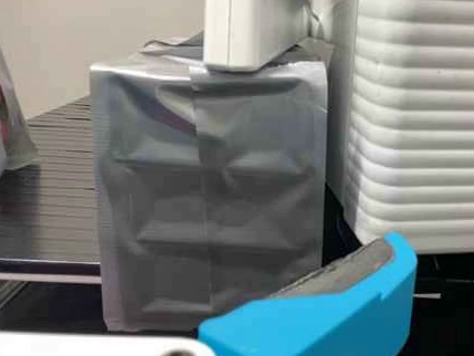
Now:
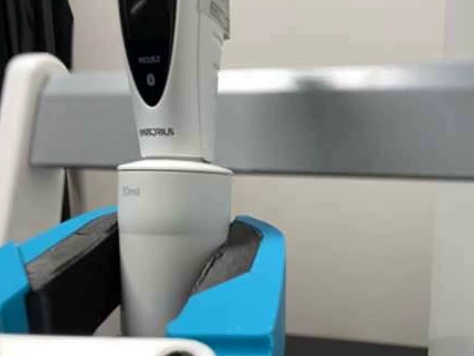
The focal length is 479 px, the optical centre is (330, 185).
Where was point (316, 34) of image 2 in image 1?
out of view
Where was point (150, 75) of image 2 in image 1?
moved
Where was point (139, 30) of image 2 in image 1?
moved
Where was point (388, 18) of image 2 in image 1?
out of view
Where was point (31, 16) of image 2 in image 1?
out of view
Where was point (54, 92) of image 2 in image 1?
out of view
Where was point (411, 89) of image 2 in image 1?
out of view
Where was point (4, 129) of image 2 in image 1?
out of view
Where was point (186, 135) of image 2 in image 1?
out of view
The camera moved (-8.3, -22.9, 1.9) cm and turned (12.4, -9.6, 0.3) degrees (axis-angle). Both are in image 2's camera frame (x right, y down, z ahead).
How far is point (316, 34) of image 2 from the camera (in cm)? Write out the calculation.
Same point in image 1: out of view, so can't triangulate
Depth ≈ 94.9 cm
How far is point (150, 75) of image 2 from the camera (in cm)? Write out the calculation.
Same point in image 1: it moved, so can't triangulate
Depth ≈ 10.9 cm
